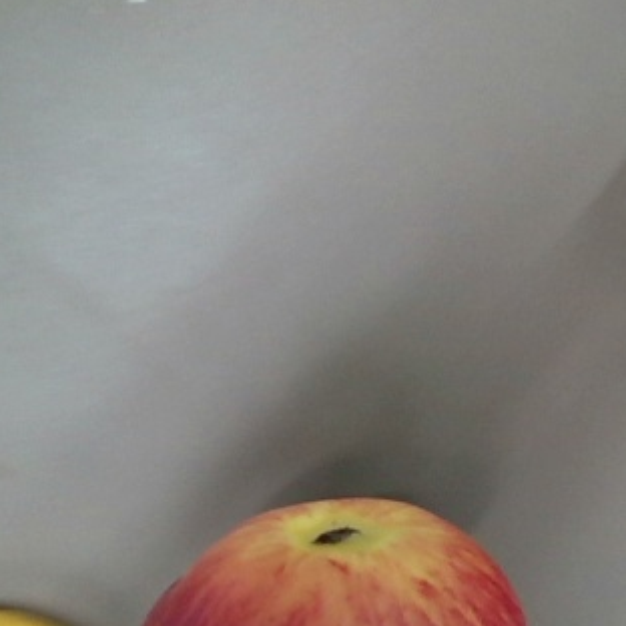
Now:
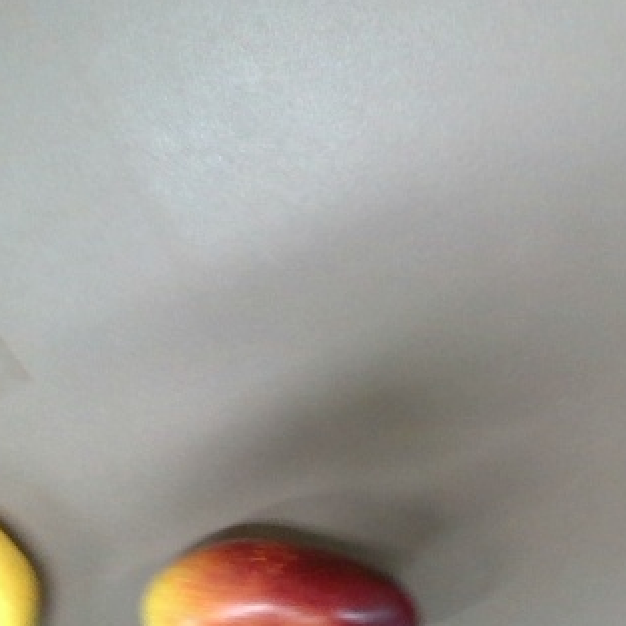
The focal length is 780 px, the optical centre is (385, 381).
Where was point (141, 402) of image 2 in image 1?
[117, 454]
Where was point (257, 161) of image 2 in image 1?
[132, 201]
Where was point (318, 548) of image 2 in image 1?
hidden
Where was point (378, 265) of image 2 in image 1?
[274, 250]
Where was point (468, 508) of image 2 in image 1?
[443, 431]
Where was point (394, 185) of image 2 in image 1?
[258, 175]
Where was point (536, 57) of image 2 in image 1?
[333, 19]
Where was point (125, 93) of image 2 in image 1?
out of view
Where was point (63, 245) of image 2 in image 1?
out of view
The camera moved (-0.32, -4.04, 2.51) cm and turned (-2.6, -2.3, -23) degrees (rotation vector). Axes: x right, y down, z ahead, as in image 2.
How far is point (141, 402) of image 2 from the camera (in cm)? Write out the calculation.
Match in image 1: (117, 454)
Lens distortion: small
Corrected for the turn = (117, 454) rotated by (2.6, 2.3, 23) degrees = (151, 316)
Parallax in y = 316 − 402 = -86 px
Pixels from centre = 316 − 381 = -65 px
Depth = (focal length × move down − pixels from centre × move ahead) ÷ parallax = (780 × (-4.04) − (-65) × 2.51) ÷ (-86) = (-3151.2 − (-163.15)) ÷ (-86) = -2988.05 ÷ (-86) = 34.7 cm
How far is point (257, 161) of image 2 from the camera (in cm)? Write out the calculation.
Match in image 1: (132, 201)
Lens distortion: small
Corrected for the turn = (132, 201) rotated by (2.6, 2.3, 23) degrees = (259, 87)
Parallax in y = 87 − 161 = -74 px
Pixels from centre = 87 − 381 = -294 px
Depth = (focal length × move down − pixels from centre × move ahead) ÷ parallax = (780 × (-4.04) − (-294) × 2.51) ÷ (-74) = (-3151.2 − (-737.94)) ÷ (-74) = -2413.26 ÷ (-74) = 32.6 cm
